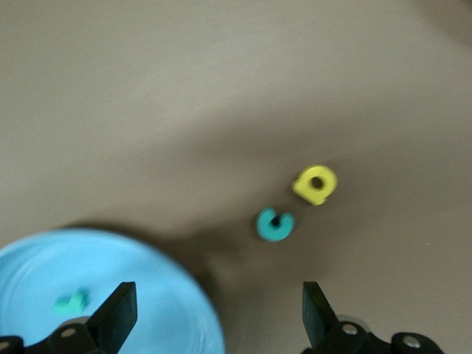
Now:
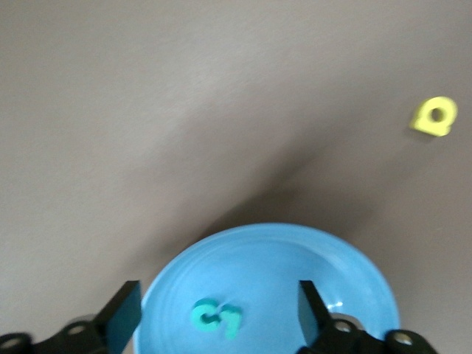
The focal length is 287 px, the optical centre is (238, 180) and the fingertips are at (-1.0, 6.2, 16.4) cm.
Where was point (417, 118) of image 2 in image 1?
[298, 180]
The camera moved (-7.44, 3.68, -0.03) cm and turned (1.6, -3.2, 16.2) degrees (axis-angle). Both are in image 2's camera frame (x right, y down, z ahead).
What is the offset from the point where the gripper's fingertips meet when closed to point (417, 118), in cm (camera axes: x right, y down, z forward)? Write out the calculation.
Match in image 1: (298, 180)
Lens distortion: small
Corrected for the turn = (298, 180) rotated by (-1.6, 3.2, -16.2) degrees = (313, 169)
Parallax in x = 313 - 417 = -104 px
Pixels from centre = 313 - 238 = 75 px
Depth = (focal length * move right - pixels from centre * move ahead) / parallax = (287 * (-7.44) - 75 * (-0.03)) / (-104) = (-2135.28 - (-2.25)) / (-104) = -2133.03 / (-104) = 20.5 cm
Right of the camera: about 12.9 cm
Down from the camera: about -4.5 cm
Offset = (right, down, depth) - fingertips = (12.9, -4.5, 20.5) - (-1.0, 6.2, 16.4) = (13.9, -10.7, 4.1) cm
Between the fingers? no
